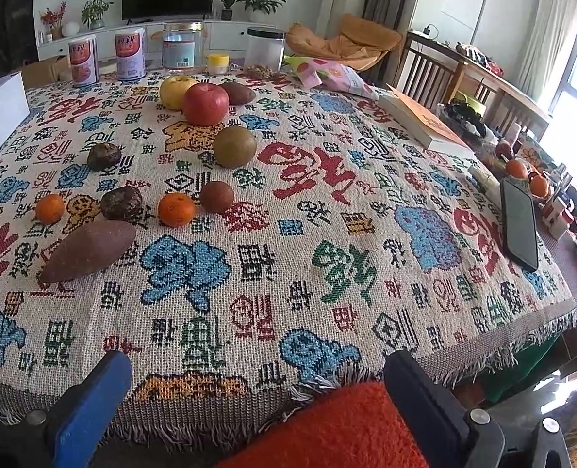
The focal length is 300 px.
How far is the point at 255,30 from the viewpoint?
1.699ft

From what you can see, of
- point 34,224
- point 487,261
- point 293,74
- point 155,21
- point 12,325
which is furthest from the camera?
point 155,21

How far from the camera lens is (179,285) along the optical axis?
0.216 metres

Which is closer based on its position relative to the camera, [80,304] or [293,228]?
[80,304]

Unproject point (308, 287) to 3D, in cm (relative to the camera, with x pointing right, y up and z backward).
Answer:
(1.7, -4.3, -23.9)

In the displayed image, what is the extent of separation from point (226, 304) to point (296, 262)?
7.2 cm

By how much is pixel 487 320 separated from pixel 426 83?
2206mm

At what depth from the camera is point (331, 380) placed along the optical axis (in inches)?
7.38

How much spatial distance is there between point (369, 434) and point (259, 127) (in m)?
0.403

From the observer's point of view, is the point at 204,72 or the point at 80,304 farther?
the point at 204,72

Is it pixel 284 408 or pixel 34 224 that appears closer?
pixel 284 408

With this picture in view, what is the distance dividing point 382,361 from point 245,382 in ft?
0.341

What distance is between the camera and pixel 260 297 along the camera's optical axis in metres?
0.224

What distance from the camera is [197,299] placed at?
0.693 feet

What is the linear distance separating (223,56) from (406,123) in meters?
0.404

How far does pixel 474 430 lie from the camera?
5.7 cm

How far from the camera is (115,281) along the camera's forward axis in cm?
20.4

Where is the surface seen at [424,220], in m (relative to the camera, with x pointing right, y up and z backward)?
(0.167, 0.020, -0.340)

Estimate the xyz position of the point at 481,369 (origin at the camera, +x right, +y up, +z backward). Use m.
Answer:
(0.197, -0.126, -0.230)

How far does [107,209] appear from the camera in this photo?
0.230 meters

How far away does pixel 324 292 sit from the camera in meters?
0.238

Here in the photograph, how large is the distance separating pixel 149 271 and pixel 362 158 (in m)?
0.325

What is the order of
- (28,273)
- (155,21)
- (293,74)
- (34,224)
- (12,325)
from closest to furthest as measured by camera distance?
(12,325) < (28,273) < (34,224) < (293,74) < (155,21)
